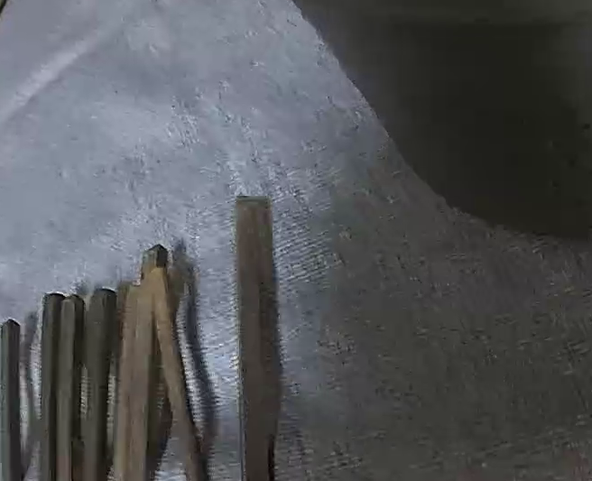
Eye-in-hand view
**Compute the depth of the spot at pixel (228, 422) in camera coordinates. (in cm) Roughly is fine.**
13 centimeters.

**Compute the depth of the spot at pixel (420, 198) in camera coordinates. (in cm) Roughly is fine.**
13 centimeters.

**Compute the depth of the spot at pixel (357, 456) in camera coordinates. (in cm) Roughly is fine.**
12 centimeters.

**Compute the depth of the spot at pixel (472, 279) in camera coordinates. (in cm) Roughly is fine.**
12 centimeters.

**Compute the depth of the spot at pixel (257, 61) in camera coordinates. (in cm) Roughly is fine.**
18 centimeters.

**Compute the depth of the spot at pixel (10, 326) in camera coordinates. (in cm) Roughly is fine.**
19 centimeters.

